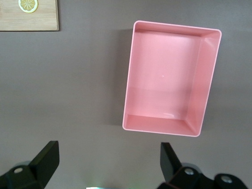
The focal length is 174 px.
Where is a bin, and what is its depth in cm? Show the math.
Position in the image: (209, 82)
Opposite edges: (165, 133), (178, 25)
Apparent size = sqrt((178 - 165)^2 + (133 - 25)^2) = 109 px
Real size: about 32.5 cm
Depth = focal length * real size / apparent size = 174 * 32.5 / 109 = 51.9 cm
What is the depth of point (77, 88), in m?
0.610
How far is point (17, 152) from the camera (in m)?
0.665
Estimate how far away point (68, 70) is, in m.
0.598
